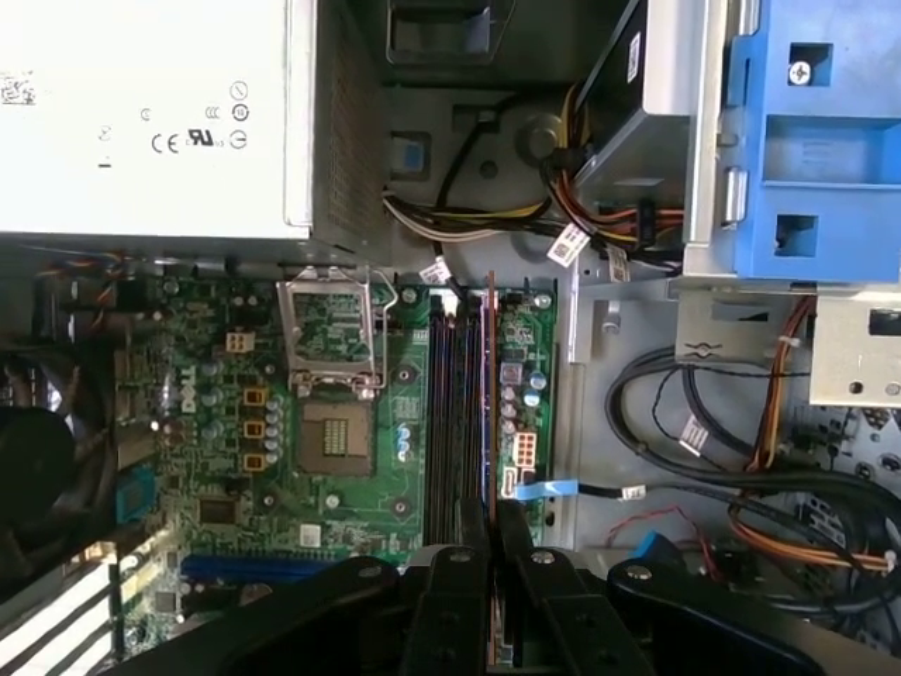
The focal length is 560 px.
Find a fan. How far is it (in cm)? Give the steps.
Pixel: (58, 457)
Opposite edges: (58, 347), (58, 562)
Apparent size = 562 − 347 = 215 px
True size ≈ 9.2 cm
Distance = focal length × true size / apparent size = 560 × 9.2 / 215 = 24.0 cm
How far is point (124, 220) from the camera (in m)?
0.161
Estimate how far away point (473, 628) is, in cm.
8.6
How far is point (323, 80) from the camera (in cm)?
16.4
